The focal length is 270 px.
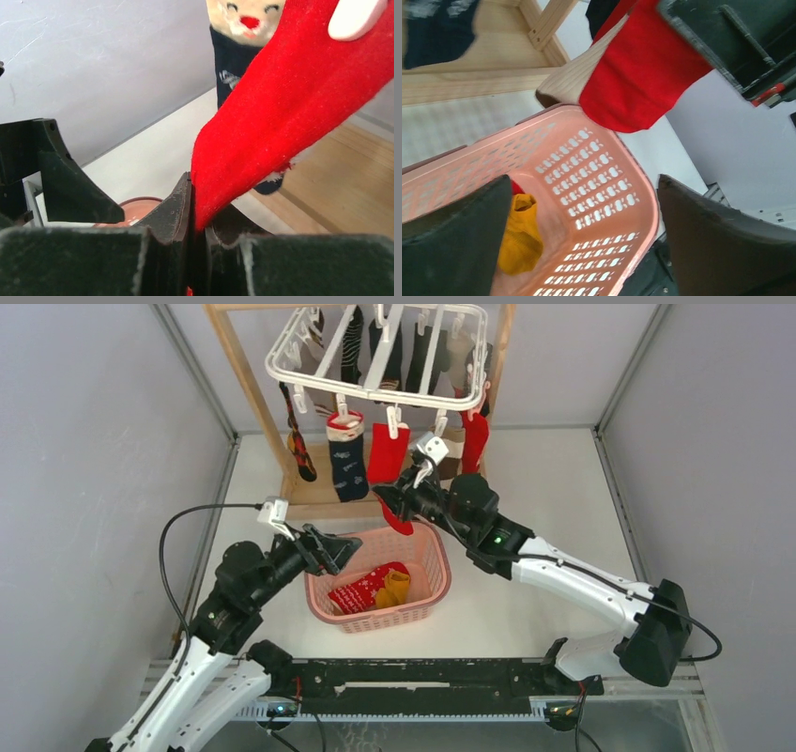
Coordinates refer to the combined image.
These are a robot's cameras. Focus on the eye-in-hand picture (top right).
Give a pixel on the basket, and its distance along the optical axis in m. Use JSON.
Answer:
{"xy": [596, 178], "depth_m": 0.388}

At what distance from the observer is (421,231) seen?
71 millimetres

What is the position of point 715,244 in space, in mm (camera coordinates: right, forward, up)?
(36, 84, -30)

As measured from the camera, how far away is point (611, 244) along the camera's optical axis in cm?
35.0

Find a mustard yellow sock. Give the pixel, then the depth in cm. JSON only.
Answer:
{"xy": [518, 235], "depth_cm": 35.5}

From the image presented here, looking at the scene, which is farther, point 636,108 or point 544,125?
point 544,125

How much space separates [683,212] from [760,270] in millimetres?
47

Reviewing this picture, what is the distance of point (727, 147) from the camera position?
0.82 meters

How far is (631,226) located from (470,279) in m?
0.28

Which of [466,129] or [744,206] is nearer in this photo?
[466,129]

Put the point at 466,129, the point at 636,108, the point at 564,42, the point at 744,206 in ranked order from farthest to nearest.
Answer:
the point at 744,206 → the point at 564,42 → the point at 466,129 → the point at 636,108

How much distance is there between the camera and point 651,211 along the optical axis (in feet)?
1.12

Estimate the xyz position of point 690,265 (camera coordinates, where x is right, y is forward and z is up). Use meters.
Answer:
(0.035, 0.103, -0.045)

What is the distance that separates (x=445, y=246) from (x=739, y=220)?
0.296 ft

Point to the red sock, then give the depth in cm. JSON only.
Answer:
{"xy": [638, 86], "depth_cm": 21.1}

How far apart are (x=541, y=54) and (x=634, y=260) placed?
48.8 centimetres

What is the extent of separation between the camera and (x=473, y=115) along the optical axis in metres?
0.43

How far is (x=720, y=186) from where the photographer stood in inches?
33.80

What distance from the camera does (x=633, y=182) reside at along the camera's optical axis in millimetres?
357

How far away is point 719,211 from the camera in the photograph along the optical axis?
0.09 metres
